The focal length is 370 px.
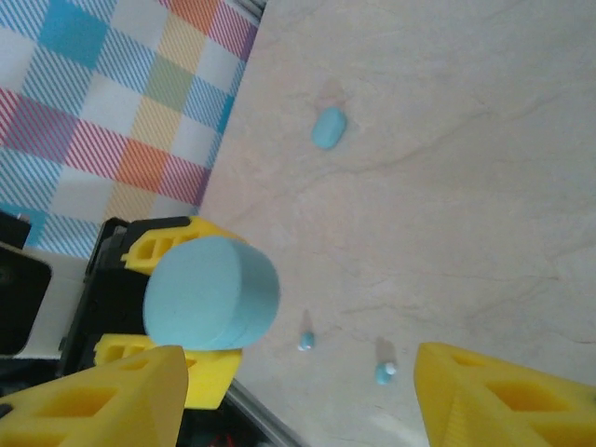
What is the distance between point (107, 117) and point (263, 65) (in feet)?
1.025

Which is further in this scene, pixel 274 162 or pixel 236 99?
pixel 236 99

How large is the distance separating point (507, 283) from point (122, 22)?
739 millimetres

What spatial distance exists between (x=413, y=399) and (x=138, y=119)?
66.5 cm

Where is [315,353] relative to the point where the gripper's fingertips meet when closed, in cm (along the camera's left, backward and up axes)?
(-2.7, -38.4, -13.3)

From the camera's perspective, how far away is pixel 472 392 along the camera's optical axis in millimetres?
65

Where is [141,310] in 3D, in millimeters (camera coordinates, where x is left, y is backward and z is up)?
(81, -194, -46)

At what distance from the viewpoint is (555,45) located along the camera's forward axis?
0.360 meters

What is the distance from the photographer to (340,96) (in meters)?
0.554

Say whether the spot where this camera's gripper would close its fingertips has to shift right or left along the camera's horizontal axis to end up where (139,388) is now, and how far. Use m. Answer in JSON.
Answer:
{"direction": "left", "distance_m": 0.031}

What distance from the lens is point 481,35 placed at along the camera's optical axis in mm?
417

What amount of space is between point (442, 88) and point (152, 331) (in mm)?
430

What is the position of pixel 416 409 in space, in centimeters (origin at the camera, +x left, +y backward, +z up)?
(-12.6, -37.2, -18.9)

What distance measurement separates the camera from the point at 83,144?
2.143 feet

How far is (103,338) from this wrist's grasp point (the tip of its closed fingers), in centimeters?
10.8

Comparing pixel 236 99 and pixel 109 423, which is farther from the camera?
pixel 236 99

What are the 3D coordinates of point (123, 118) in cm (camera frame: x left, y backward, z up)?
(32.3, -69.0, 20.1)

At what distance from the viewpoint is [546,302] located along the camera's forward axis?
1.040ft

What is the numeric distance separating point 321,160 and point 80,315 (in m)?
0.427

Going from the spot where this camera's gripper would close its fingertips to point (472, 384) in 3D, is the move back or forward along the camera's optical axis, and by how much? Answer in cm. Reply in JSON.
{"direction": "back", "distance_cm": 2.5}

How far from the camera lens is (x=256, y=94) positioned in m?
0.720

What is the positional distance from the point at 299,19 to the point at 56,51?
0.424m

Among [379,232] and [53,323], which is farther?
[379,232]

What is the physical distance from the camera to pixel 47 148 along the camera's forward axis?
2.028ft

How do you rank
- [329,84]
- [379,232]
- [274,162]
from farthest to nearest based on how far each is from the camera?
[274,162] > [329,84] > [379,232]

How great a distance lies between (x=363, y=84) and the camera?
52.7cm

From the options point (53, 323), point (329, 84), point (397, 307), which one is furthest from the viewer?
point (329, 84)
